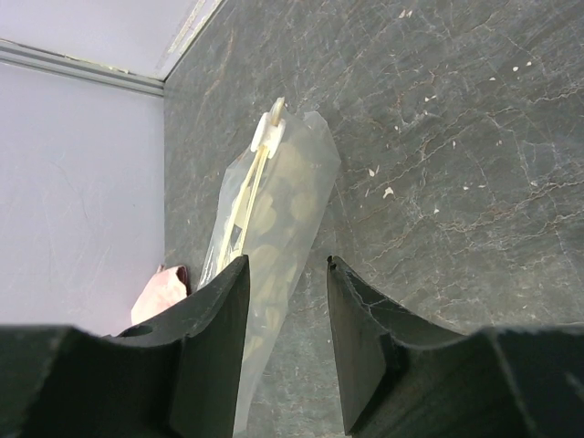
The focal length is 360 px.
The picture puts the spot at pixel (160, 359) at a depth of 1.9 in.
The picture puts the spot at pixel (93, 132) at a depth of 30.8 in.
Of the spot at pixel (48, 122) and the spot at pixel (480, 199), the camera is closer to the spot at pixel (480, 199).
The distance between the lens and the spot at pixel (143, 281) is 31.9 in.
Of the spot at pixel (480, 20) and the spot at pixel (374, 271), the one with the larger depth is the spot at pixel (374, 271).
